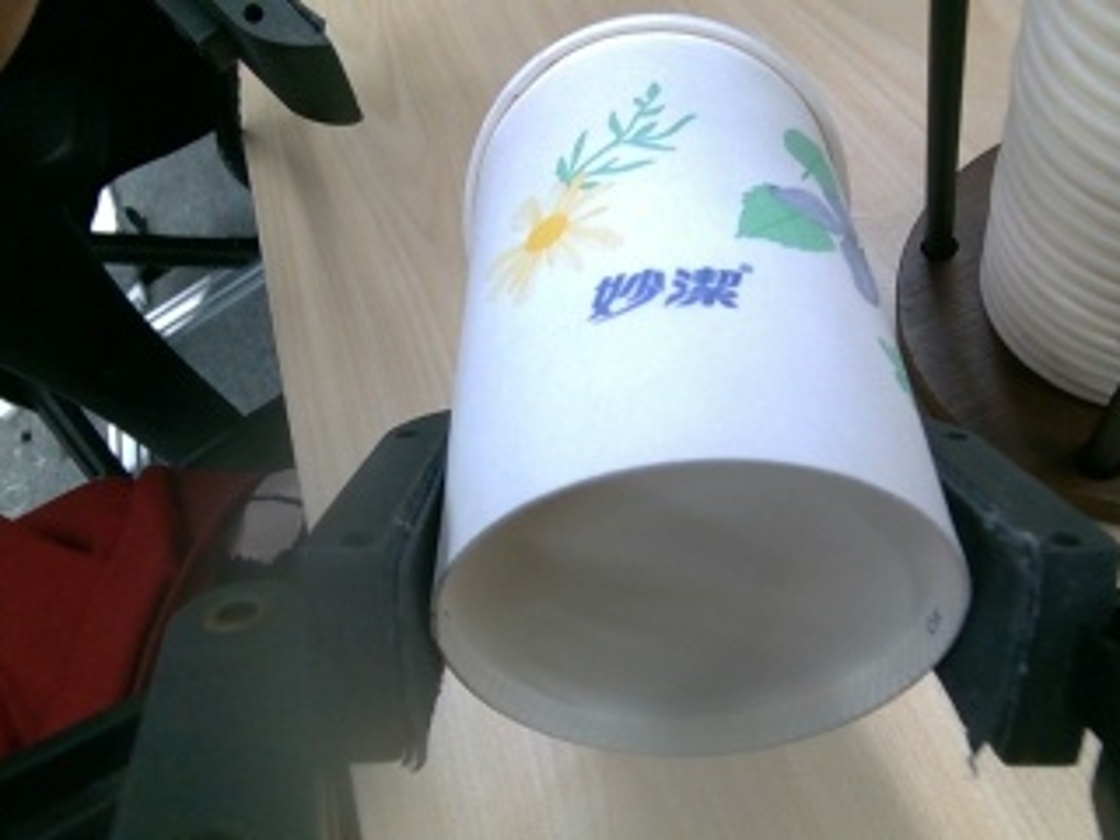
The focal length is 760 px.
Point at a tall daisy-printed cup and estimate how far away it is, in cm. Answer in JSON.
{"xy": [701, 579], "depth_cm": 6.4}
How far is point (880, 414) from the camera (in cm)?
6.2
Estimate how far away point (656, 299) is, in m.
0.06
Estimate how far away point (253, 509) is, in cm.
35.7
